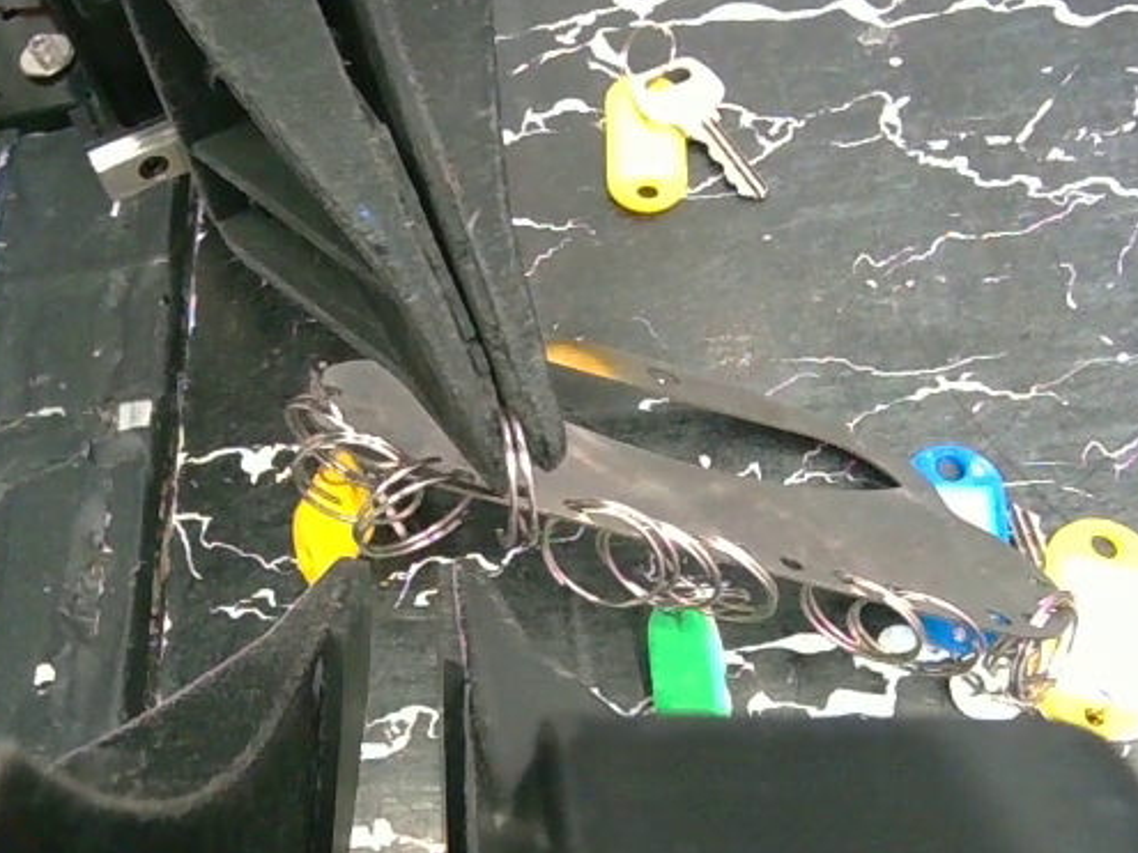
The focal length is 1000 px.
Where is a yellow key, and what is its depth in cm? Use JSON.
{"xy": [323, 532], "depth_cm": 25.0}
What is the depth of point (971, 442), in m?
0.234
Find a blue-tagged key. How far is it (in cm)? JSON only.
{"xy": [959, 472], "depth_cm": 22.7}
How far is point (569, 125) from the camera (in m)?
0.294
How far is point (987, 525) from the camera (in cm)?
21.7
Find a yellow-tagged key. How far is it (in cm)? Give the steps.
Pixel: (647, 180)
Edges: (608, 146), (684, 142)
Size in pixels = sqrt((684 - 608)^2 + (146 - 142)^2) = 76 px
Real size ≈ 2.1 cm
Distance from the camera = focal length * real size / size in pixels = 1000 * 2.1 / 76 = 27.6 cm
